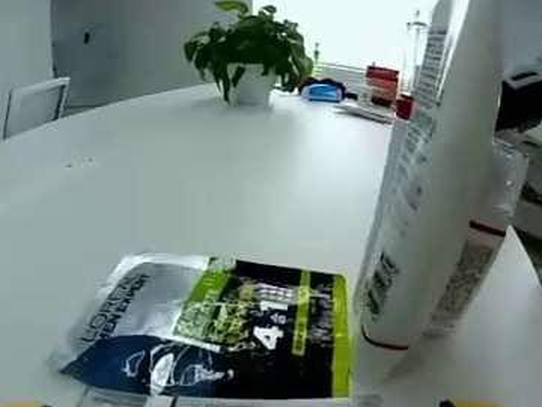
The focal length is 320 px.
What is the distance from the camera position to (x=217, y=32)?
2.645 feet

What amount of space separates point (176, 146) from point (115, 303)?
34.6 cm

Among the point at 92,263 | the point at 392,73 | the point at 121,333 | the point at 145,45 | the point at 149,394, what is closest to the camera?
the point at 149,394

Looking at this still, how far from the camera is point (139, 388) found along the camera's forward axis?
0.123 metres

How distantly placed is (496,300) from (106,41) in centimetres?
333.0

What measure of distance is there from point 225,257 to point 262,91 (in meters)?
0.773

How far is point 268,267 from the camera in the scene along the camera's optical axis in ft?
0.704

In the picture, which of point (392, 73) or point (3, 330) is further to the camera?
point (392, 73)

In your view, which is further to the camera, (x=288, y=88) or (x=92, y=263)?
(x=288, y=88)

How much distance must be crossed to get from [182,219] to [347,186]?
0.647 feet

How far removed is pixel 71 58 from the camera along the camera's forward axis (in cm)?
263.6

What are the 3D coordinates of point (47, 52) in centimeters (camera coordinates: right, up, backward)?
(-185.4, 143.8, -203.6)

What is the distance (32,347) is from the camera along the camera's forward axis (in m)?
0.132

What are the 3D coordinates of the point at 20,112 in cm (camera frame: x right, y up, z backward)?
(-80.5, 35.1, -78.3)

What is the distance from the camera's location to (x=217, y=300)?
0.182 meters

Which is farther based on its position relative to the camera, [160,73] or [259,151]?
[160,73]

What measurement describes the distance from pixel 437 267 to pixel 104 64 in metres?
3.320

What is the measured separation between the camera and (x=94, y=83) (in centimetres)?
271.8

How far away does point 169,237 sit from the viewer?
246 millimetres

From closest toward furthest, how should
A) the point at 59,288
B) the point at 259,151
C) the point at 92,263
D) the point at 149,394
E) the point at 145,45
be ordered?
1. the point at 149,394
2. the point at 59,288
3. the point at 92,263
4. the point at 259,151
5. the point at 145,45

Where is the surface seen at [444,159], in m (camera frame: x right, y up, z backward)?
(0.052, 0.015, -0.086)

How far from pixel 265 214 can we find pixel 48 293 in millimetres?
194

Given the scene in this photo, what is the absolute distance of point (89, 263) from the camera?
0.209 meters
